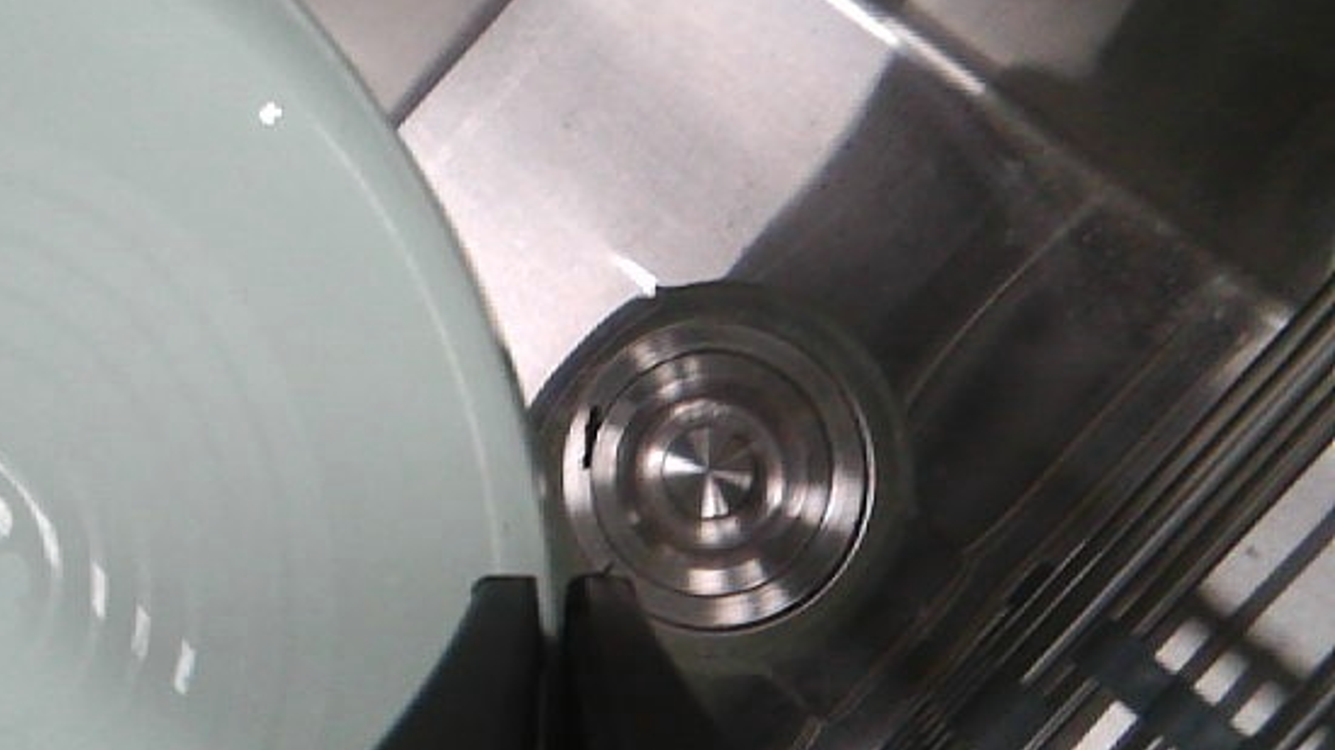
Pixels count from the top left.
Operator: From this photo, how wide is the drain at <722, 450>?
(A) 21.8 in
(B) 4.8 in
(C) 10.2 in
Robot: (B) 4.8 in
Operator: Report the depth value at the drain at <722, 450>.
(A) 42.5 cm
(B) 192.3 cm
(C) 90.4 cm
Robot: (A) 42.5 cm
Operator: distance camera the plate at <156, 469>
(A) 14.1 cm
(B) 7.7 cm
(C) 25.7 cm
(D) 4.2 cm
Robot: (A) 14.1 cm
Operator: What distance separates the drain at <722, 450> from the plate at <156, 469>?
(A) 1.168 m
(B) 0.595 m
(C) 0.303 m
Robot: (C) 0.303 m
